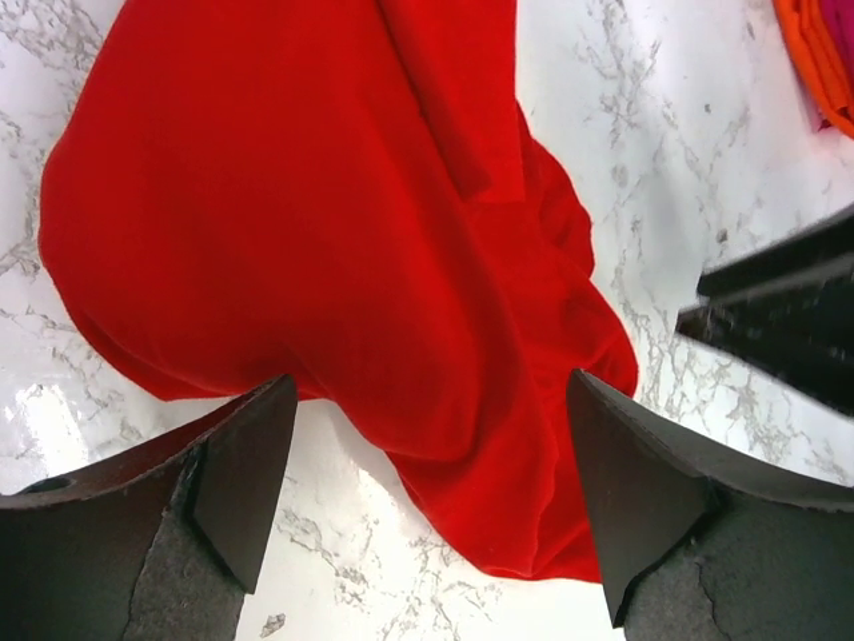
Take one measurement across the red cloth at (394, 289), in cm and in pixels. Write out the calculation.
Real size ≈ 21.0 cm
Endpoints: (59, 289), (594, 289)
Size in pixels = 594 − 59 = 535 px
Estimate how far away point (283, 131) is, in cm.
15.3
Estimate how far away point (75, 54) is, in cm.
18.2
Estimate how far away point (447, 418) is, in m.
0.17
